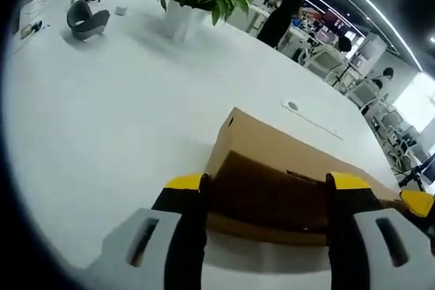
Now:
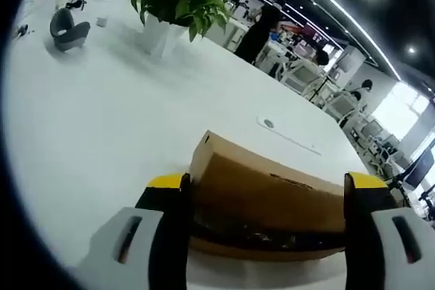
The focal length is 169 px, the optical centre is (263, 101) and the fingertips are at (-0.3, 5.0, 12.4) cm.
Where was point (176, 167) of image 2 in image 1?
[200, 146]
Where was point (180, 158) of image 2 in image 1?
[205, 136]
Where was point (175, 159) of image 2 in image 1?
[199, 138]
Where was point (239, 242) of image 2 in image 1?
[257, 224]
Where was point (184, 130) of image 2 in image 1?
[208, 111]
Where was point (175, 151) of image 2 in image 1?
[199, 131]
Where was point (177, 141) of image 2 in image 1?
[201, 121]
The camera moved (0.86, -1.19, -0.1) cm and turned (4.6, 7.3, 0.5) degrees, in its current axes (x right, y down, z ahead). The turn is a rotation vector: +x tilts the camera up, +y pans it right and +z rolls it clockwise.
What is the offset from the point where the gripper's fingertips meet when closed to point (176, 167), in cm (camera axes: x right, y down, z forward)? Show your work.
In image 1: (200, 146)
Lens distortion: too large to triangulate
Estimated depth ≈ 24.1 cm
Right of the camera ≈ -14.7 cm
Down from the camera ≈ 11.0 cm
Offset = (right, down, depth) - fingertips = (-14.7, 11.0, 24.1) - (-0.3, 5.0, 12.4) = (-14.4, 6.0, 11.7) cm
Between the fingers? no
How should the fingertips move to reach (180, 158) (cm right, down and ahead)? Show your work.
In image 1: (205, 136)
Lens distortion: too large to triangulate
Estimated depth ≈ 26.2 cm
Right of the camera ≈ -14.8 cm
Down from the camera ≈ 10.1 cm
Offset = (right, down, depth) - fingertips = (-14.8, 10.1, 26.2) - (-0.3, 5.0, 12.4) = (-14.5, 5.1, 13.8) cm
Between the fingers? no
